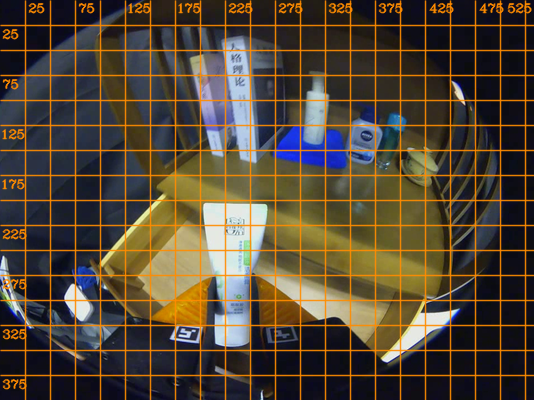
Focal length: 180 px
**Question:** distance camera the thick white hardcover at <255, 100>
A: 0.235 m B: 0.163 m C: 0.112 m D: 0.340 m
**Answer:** A: 0.235 m

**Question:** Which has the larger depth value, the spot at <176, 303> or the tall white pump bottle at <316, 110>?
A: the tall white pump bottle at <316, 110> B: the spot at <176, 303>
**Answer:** A: the tall white pump bottle at <316, 110>

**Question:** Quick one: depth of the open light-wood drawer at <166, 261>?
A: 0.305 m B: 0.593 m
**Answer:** A: 0.305 m

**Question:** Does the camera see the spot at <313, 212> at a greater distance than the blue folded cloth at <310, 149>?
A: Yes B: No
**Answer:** B: No

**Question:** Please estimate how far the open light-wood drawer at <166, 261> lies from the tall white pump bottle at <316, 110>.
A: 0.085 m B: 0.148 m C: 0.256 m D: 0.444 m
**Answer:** D: 0.444 m

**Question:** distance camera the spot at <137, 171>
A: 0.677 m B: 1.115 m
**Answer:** A: 0.677 m

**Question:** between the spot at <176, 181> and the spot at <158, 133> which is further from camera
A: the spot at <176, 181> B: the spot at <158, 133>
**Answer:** B: the spot at <158, 133>

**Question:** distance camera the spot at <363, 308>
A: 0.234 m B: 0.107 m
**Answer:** A: 0.234 m

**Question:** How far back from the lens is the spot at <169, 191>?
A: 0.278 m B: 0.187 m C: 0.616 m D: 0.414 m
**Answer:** A: 0.278 m

